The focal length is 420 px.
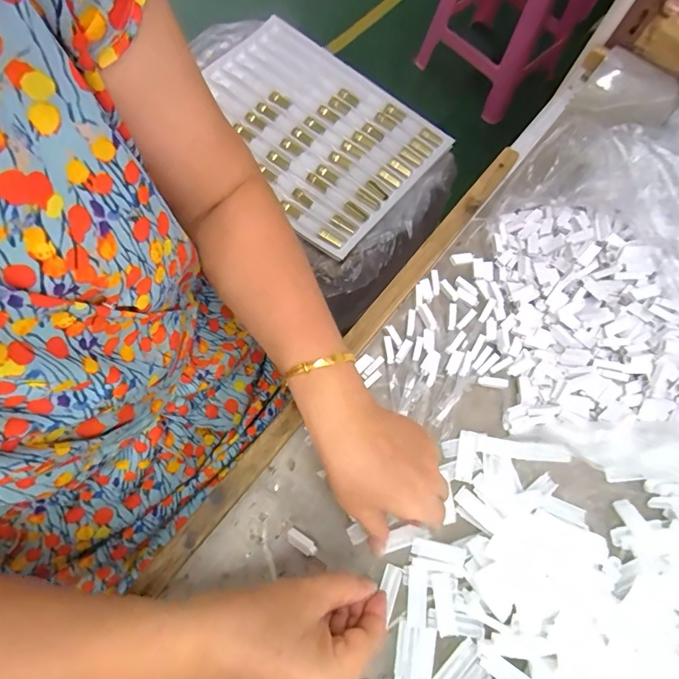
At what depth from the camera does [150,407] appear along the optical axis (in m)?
0.327

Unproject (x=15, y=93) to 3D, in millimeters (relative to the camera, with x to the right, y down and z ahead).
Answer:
(-127, -96, 165)

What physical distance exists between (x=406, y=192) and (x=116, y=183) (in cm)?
55.2

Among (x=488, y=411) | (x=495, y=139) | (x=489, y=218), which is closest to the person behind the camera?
(x=488, y=411)

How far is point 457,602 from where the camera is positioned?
0.324m

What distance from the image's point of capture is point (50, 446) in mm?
247

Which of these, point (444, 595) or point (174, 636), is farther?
point (444, 595)

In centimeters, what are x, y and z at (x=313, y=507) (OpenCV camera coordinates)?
(-2.2, 13.9, 34.8)

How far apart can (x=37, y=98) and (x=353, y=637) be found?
320 mm

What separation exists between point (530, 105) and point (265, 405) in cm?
134.6

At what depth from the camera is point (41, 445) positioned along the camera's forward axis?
0.804ft

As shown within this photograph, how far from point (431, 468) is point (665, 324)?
9.71 inches

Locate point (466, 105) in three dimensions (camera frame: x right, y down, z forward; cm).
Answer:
(45.5, -83.8, 151.2)

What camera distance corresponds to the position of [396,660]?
1.025ft

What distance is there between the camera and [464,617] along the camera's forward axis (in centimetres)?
32.1

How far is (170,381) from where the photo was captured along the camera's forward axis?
339 millimetres

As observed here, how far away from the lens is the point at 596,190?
409 mm

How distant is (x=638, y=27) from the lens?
53.7 centimetres

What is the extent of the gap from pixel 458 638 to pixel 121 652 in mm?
233

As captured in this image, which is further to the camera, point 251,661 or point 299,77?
point 299,77

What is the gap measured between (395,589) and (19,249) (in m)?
0.329

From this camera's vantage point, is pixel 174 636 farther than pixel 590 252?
No

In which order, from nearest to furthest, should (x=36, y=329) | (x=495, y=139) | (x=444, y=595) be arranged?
(x=36, y=329) → (x=444, y=595) → (x=495, y=139)
